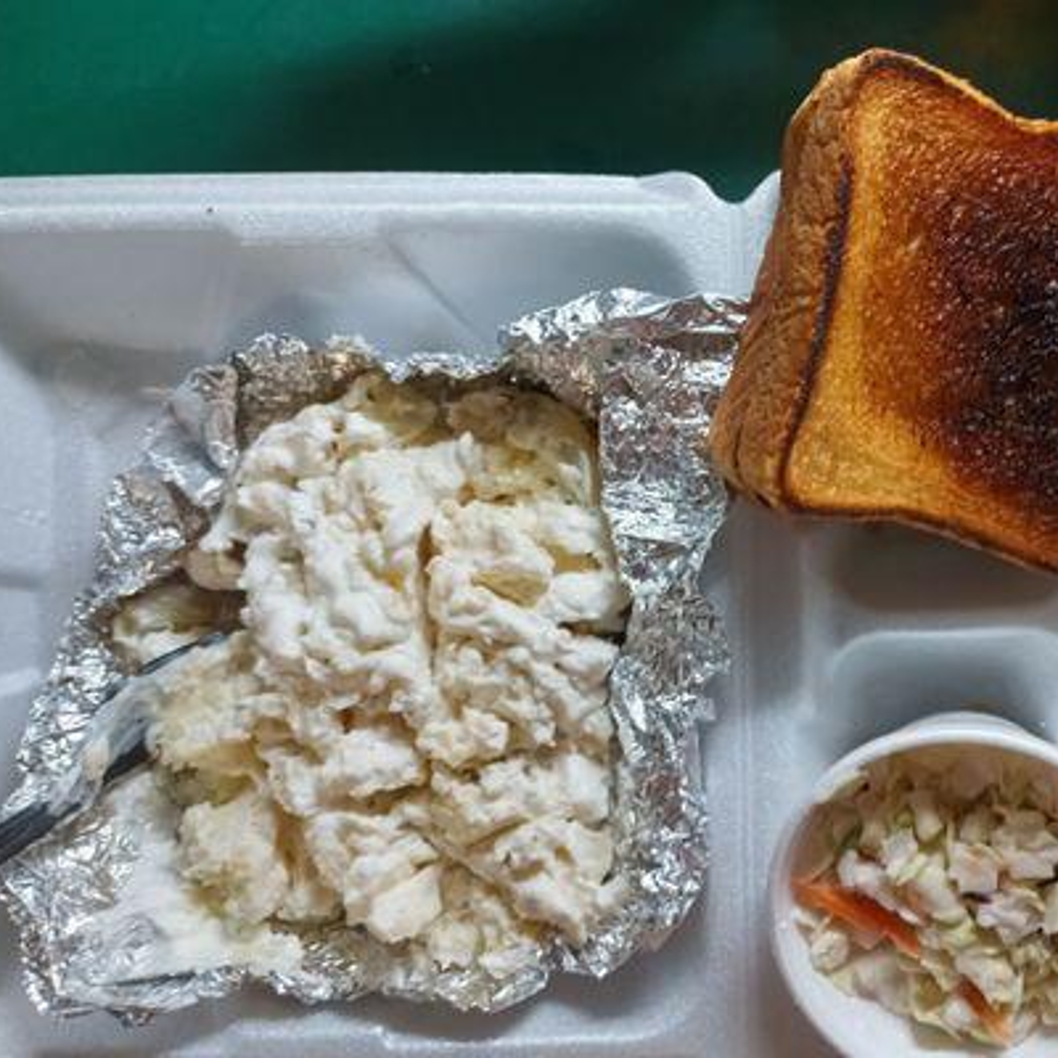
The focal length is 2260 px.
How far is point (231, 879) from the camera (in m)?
0.475
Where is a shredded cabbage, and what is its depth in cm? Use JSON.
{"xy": [969, 897], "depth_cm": 46.0}
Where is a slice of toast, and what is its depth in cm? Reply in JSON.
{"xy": [972, 316], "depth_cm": 46.6}
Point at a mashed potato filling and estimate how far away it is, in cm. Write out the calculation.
Location: (400, 678)
Edge pixels: (390, 942), (421, 387)
Span in the image = sqrt((421 - 390)**2 + (942 - 387)**2) = 556 px
Real span ~ 11.6 cm
Depth = focal length * real span / span in the image = 2260 * 11.6 / 556 = 47.2 cm
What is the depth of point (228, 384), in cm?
48.3
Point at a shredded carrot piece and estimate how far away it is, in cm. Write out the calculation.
Location: (858, 913)
Edge pixels: (794, 882), (919, 942)
Span in the image = sqrt((919 - 794)**2 + (942 - 882)**2) = 139 px
Real span ~ 2.8 cm
Depth = focal length * real span / span in the image = 2260 * 2.8 / 139 = 45.5 cm
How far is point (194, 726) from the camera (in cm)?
47.6
